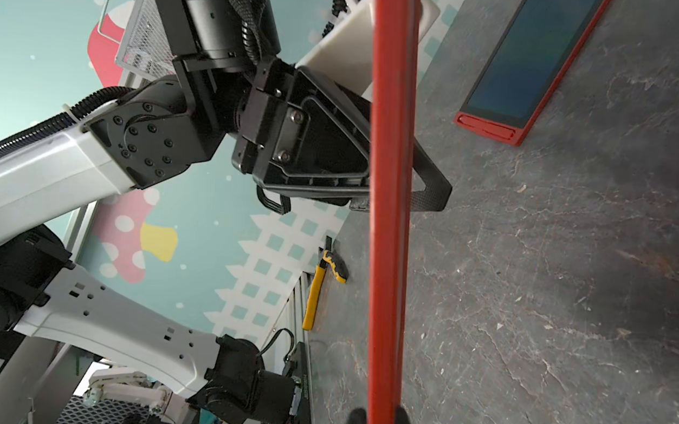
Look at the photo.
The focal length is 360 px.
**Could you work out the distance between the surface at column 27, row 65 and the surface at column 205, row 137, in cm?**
55.1 cm or so.

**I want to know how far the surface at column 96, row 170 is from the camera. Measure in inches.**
Its depth is about 12.3 in.

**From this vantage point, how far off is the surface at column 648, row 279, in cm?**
17.8 cm from the camera.

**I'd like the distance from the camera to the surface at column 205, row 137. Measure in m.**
0.299 m or so.

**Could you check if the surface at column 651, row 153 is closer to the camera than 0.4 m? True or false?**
True

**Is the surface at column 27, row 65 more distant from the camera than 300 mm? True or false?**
True

